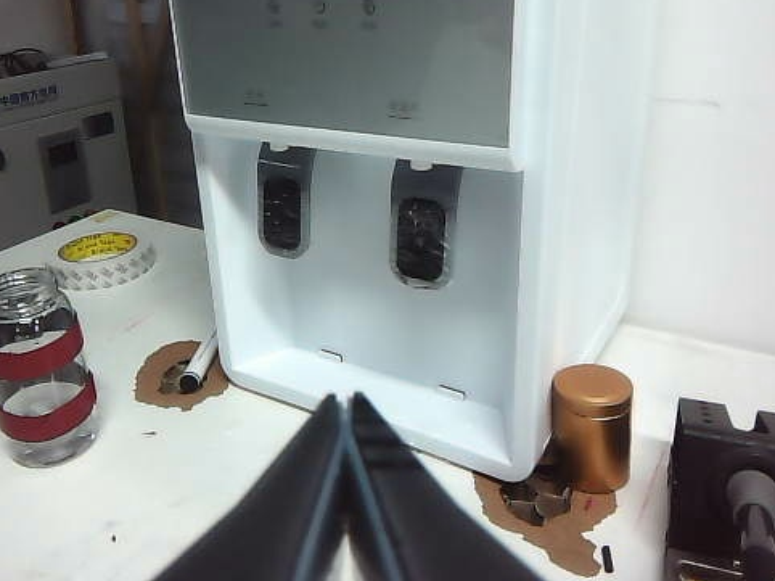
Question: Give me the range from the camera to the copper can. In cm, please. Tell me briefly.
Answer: About 43.8 centimetres.

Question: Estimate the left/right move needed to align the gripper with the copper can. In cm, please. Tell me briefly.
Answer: For the copper can: 15.9 centimetres right.

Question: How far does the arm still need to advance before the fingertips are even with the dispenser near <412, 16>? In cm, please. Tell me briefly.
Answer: Close to 31.1 centimetres.

